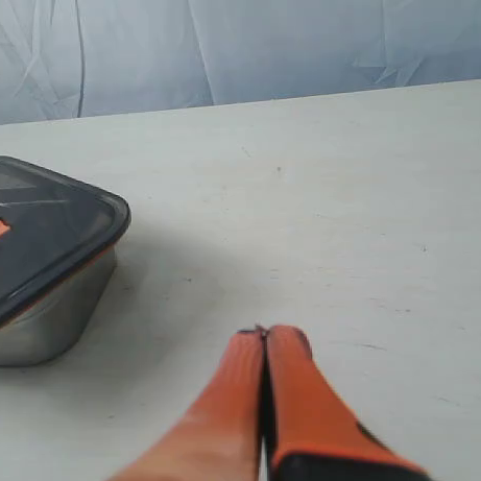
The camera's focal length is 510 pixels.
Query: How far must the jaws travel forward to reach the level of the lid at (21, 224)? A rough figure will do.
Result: Around 24 cm to go.
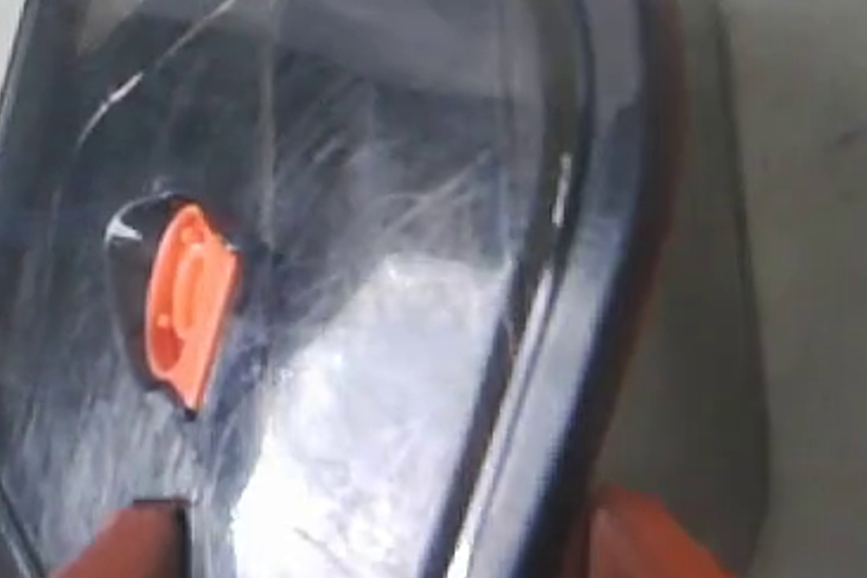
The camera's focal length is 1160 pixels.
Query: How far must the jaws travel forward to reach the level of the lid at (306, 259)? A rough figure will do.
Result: Around 5 cm to go.
